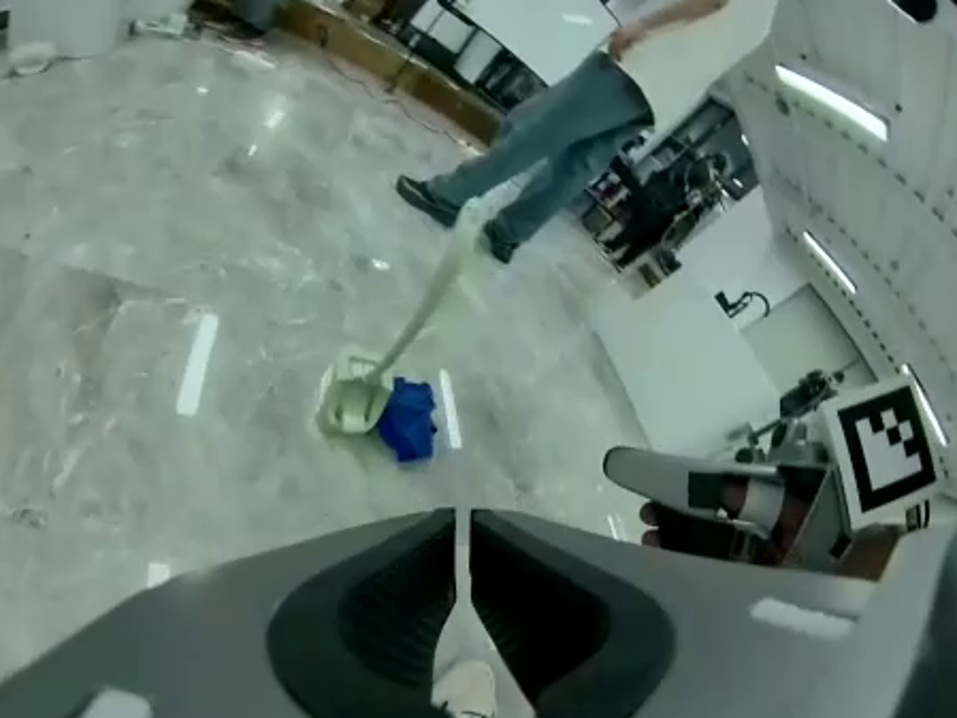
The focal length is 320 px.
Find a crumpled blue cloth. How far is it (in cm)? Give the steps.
Location: (408, 422)
Endpoints: (407, 380), (407, 461)
Span in the image = 461 - 380 = 81 px
Physical span ≈ 14.2 cm
Depth = focal length * physical span / span in the image = 320 * 14.2 / 81 = 56.1 cm
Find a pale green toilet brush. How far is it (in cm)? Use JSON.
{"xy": [354, 397], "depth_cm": 48.9}
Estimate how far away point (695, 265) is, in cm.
590.2
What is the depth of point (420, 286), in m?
0.877
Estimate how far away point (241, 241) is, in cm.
58.2
